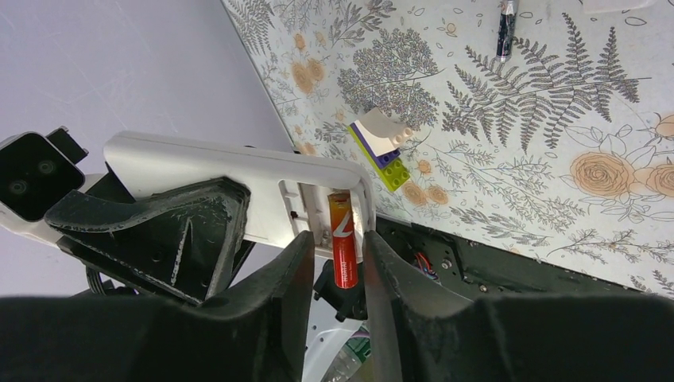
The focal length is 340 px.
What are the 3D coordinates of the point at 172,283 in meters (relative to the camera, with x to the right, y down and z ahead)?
(-0.089, 0.047, 0.181)

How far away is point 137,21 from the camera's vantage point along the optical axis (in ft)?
1.759

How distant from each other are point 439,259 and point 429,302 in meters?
0.427

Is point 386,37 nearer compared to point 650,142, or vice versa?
point 650,142

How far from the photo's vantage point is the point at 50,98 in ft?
1.613

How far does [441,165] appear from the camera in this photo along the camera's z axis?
14.78 inches

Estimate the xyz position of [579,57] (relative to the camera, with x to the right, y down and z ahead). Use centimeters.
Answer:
(15.5, -8.9, 22.0)

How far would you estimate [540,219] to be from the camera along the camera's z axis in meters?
0.319

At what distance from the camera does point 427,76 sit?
0.318 meters

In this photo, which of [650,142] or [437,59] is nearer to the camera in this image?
[650,142]

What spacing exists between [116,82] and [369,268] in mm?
592

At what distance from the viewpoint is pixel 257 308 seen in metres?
0.065

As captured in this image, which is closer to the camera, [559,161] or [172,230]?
[172,230]

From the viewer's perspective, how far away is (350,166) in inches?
5.26

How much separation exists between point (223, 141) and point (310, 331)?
0.391 metres

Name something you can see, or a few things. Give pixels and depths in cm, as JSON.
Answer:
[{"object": "remote", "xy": [238, 179], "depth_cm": 14.4}, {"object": "red battery", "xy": [343, 243], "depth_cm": 14.6}]

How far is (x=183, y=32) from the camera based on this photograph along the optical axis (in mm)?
577

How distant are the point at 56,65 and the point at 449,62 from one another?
21.43 inches
